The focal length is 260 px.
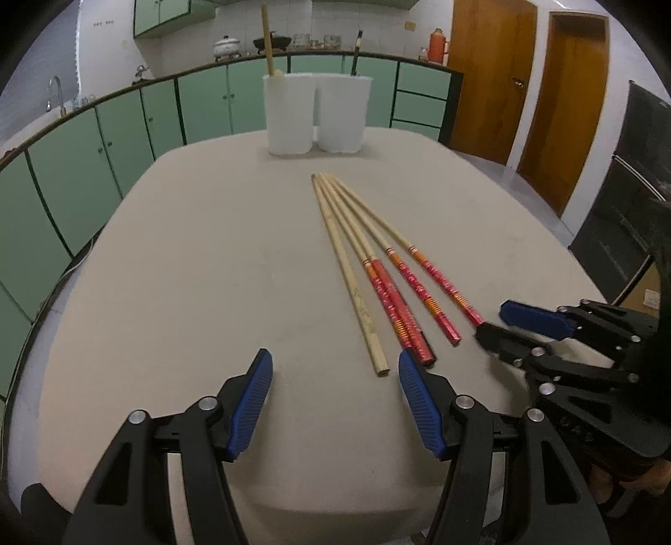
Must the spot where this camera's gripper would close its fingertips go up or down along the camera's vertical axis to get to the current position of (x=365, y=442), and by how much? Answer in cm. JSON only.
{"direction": "down", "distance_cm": 4.0}

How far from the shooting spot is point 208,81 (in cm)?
128.0

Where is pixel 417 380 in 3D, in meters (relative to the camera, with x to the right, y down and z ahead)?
(0.032, 0.037, 0.093)

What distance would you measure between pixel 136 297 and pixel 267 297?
0.353 ft

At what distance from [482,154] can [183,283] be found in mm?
2818

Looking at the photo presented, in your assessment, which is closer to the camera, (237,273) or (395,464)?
(395,464)

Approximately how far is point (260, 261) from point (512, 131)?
2.874m

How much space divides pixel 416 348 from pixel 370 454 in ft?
0.202

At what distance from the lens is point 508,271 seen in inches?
7.57

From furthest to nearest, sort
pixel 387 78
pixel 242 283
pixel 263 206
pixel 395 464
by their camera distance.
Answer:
pixel 387 78 > pixel 263 206 > pixel 242 283 > pixel 395 464

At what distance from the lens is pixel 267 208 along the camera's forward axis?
0.761 feet

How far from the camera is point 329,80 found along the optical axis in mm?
258

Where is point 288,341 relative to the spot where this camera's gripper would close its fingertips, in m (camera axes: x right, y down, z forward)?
(-0.026, -0.003, 0.010)

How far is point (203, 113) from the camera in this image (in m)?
1.479

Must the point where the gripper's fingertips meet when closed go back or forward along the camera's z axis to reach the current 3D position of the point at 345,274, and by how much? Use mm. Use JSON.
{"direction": "forward", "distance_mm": 44}

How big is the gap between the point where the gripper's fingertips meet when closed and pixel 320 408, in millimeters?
30

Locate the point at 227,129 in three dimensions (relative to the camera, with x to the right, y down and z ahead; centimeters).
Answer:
(-83.9, -121.0, 160.6)

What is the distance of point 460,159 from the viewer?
391 mm

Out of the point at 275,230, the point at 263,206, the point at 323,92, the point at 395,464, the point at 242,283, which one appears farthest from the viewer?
the point at 323,92

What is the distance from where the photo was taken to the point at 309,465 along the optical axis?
9.6 cm

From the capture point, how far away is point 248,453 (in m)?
0.097

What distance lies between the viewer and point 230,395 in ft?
0.268

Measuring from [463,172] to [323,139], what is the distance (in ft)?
0.729

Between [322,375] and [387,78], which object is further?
[387,78]

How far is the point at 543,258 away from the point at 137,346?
0.374 meters

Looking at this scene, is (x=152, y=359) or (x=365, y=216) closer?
(x=152, y=359)

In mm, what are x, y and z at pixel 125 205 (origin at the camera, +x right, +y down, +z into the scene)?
(-282, -108, 248)
